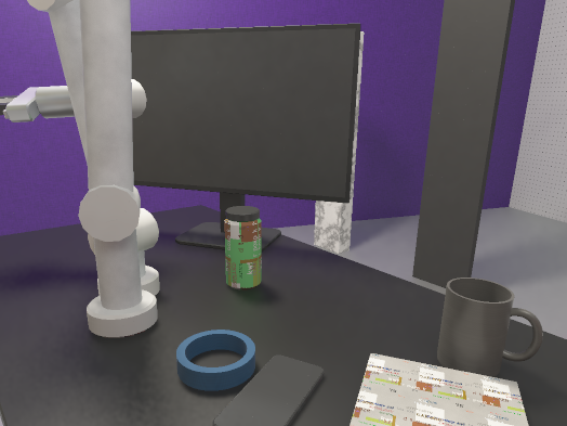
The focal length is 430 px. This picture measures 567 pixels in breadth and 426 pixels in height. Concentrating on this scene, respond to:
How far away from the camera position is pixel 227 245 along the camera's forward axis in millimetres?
737

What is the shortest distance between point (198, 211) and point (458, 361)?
912mm

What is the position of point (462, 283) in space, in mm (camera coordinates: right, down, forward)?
(234, 93, 560)

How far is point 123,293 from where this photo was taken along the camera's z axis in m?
0.594

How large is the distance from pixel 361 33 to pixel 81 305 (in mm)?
2323

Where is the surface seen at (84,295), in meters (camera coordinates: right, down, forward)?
(-0.335, 0.139, 0.720)

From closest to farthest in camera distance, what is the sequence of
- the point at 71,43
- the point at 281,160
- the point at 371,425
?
the point at 371,425 < the point at 71,43 < the point at 281,160

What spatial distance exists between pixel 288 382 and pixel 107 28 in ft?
1.511

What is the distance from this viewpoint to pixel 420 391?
46.1 centimetres

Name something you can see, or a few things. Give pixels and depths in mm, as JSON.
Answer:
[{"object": "phone", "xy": [268, 402], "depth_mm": 453}, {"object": "mug", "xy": [480, 326], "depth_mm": 497}]

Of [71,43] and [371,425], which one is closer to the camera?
[371,425]

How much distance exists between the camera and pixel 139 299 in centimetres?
61.6

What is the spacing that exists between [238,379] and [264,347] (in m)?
0.086

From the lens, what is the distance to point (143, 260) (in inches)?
28.07

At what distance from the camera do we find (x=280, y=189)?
966mm

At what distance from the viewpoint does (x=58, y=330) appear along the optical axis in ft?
1.996

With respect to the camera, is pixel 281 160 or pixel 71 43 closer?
pixel 71 43

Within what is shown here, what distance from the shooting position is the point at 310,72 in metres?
0.889
